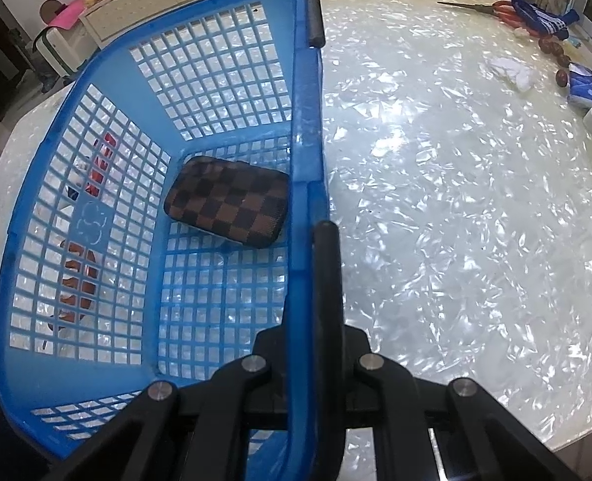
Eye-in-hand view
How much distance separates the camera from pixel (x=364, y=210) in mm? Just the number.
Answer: 232
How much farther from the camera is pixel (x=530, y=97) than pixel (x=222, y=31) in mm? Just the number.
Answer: 59
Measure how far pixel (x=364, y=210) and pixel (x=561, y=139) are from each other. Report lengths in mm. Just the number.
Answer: 239
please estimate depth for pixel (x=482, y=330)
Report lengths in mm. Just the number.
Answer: 182
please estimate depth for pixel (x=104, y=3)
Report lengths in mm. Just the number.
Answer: 1046
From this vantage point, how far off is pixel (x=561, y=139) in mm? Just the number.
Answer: 214
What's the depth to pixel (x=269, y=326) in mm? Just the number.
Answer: 213
